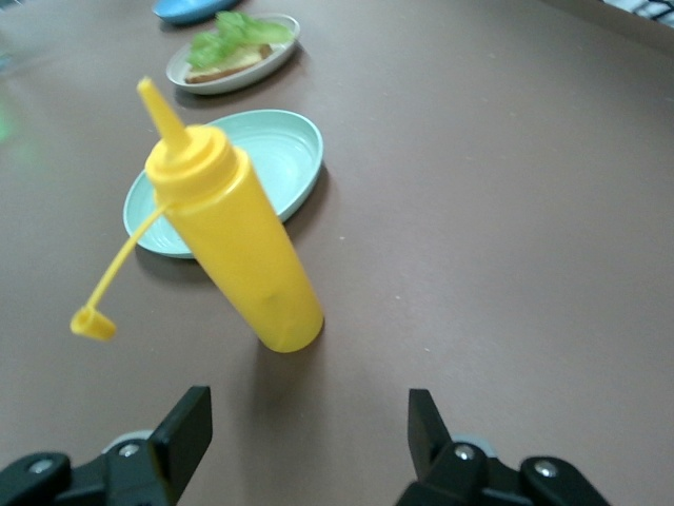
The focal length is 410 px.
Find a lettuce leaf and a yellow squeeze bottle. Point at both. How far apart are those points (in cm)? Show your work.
Lettuce leaf: pixel (239, 31), depth ≈ 57.8 cm
Yellow squeeze bottle: pixel (209, 194), depth ≈ 16.8 cm
Difference in the image plane ≈ 30.8 cm
Depth difference = 57.8 - 16.8 = 41.0 cm
Total distance = sqrt(difference in the image plane^2 + depth difference^2) = sqrt(30.8^2 + 41.0^2) = 51.3 cm
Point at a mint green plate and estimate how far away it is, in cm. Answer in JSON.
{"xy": [281, 141], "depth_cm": 41.8}
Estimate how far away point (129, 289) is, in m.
0.35
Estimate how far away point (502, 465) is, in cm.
11.2
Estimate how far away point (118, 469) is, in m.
0.10
